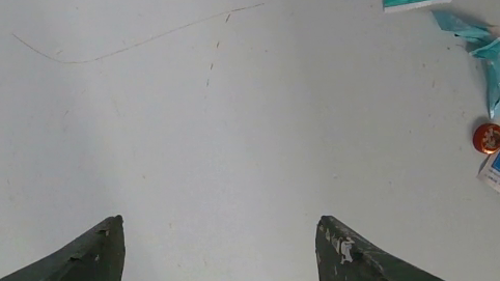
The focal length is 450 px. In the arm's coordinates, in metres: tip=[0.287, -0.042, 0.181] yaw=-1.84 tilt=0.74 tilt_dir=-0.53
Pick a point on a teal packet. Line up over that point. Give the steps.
Teal packet: pixel (490, 50)
Where the gripper would land: (165, 159)
Gap right in the image ≈ 0.259 m
Gap up in the image ≈ 0.079 m
Image right, in the arm's axes = (cos(yaw), sin(yaw)) = (cos(-1.84), sin(-1.84)) = (-0.266, -0.964)
Image up, in the arm's axes = (-sin(yaw), cos(yaw)) = (0.964, -0.266)
Move = gap right * image right + gap up * image up = 0.259 * (-0.266, -0.964) + 0.079 * (0.964, -0.266) = (0.007, -0.271) m
Goal = tip + move = (0.287, -0.042) + (0.007, -0.271) = (0.294, -0.313) m
Distance to move = sqrt(0.007^2 + (-0.271)^2) = 0.271 m
Lined up before the move (within 0.02 m)? 0.271 >= 0.02, so no
